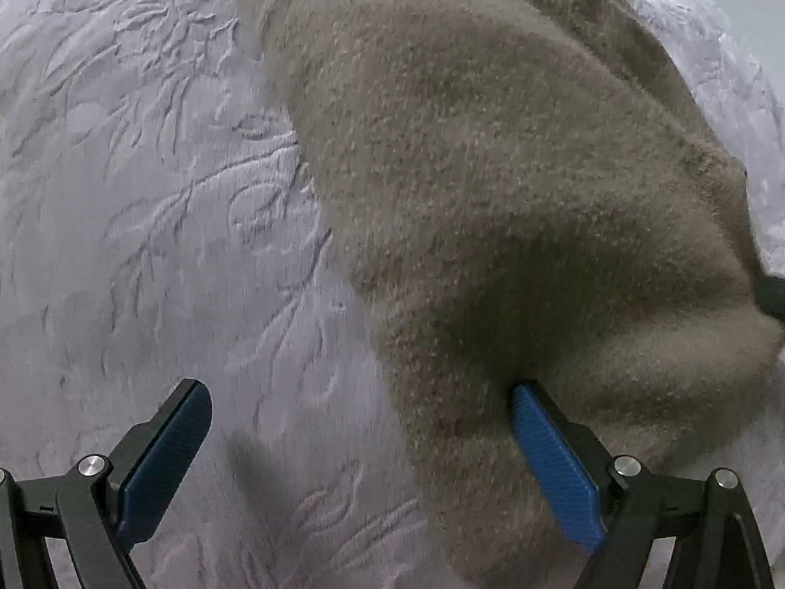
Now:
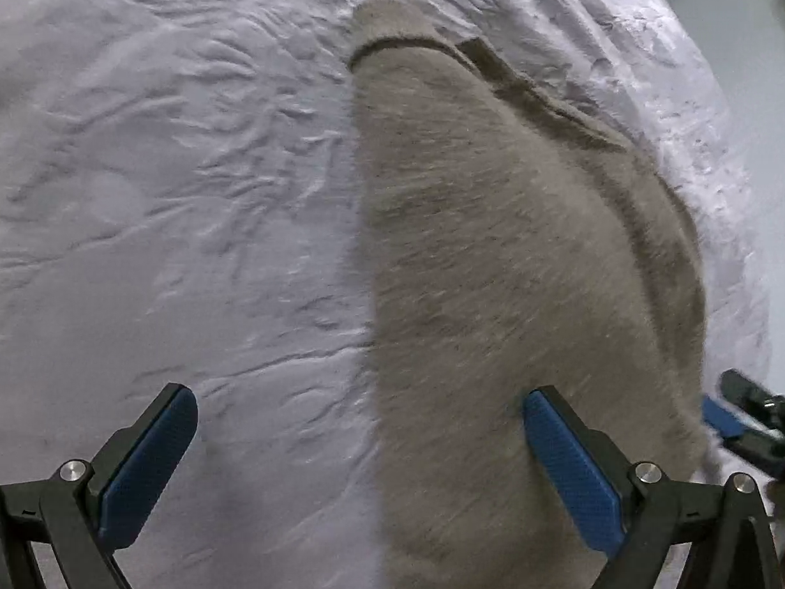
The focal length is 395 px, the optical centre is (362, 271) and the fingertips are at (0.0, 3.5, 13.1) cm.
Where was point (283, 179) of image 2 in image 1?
[199, 57]
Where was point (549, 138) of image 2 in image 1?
out of view
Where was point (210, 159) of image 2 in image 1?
[146, 65]
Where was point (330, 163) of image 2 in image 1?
[234, 37]
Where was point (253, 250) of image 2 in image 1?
[186, 104]
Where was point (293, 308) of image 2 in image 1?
[228, 129]
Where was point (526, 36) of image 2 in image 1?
out of view
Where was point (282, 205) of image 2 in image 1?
[202, 72]
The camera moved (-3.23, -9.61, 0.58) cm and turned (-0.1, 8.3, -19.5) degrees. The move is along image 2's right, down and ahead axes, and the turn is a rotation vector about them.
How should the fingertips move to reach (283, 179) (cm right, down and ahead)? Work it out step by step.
In image 1: (199, 57)
Lens distortion: too large to triangulate
Estimated depth ≈ 14.6 cm
Right of the camera = (x − centre x) × depth ÷ focal length = (283 − 362) × 14.6 ÷ 395 = -2.9 cm
Down from the camera = (y − centre y) × depth ÷ focal length = (179 − 271) × 14.6 ÷ 395 = -3.4 cm
Offset = (right, down, depth) − fingertips = (-2.9, -3.4, 14.6) − (0.0, 3.5, 13.1) = (-2.9, -6.9, 1.5) cm
Between the fingers? no
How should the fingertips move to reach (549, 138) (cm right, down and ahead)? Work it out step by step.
In image 1: out of view, so can't triangulate
Estimated depth ≈ 17.3 cm
Right of the camera ≈ 9.3 cm
Down from the camera ≈ -6.6 cm
Offset = (right, down, depth) − fingertips = (9.3, -6.6, 17.3) − (0.0, 3.5, 13.1) = (9.3, -10.1, 4.2) cm
Between the fingers? no
